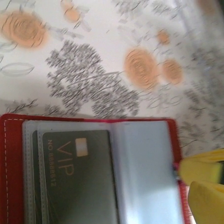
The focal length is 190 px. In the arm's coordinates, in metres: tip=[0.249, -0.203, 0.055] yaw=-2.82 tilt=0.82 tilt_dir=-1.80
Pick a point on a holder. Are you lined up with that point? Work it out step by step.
Holder: pixel (11, 174)
Spot straight below the gripper: (74, 185)
Gap right in the image ≈ -0.035 m
Gap up in the image ≈ 0.008 m
Image right, in the arm's axes = (cos(yaw), sin(yaw)) = (cos(-2.82), sin(-2.82)) = (-0.949, -0.316)
Image up, in the arm's axes = (-sin(yaw), cos(yaw)) = (0.316, -0.949)
Move = gap right × image right + gap up × image up = -0.035 × (-0.949, -0.316) + 0.008 × (0.316, -0.949) = (0.036, 0.003) m
Target = tip + move = (0.249, -0.203) + (0.036, 0.003) = (0.285, -0.200) m
Length of the move = √(0.036² + 0.003²) = 0.036 m
Lined up (within 0.02 m)? 0.036 ≥ 0.02, so no
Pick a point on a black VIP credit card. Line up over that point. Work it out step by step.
Black VIP credit card: pixel (80, 189)
Spot straight below the gripper: (74, 185)
Gap right in the image ≈ 0.004 m
Gap up in the image ≈ -0.003 m
Image right, in the arm's axes = (cos(yaw), sin(yaw)) = (cos(-2.82), sin(-2.82)) = (-0.949, -0.316)
Image up, in the arm's axes = (-sin(yaw), cos(yaw)) = (0.316, -0.949)
Move = gap right × image right + gap up × image up = 0.004 × (-0.949, -0.316) + (-0.003) × (0.316, -0.949) = (-0.005, 0.002) m
Target = tip + move = (0.249, -0.203) + (-0.005, 0.002) = (0.244, -0.201) m
Length of the move = √((-0.005)² + 0.002²) = 0.005 m
Lined up already (within 0.02 m)? 0.005 < 0.02, so yes
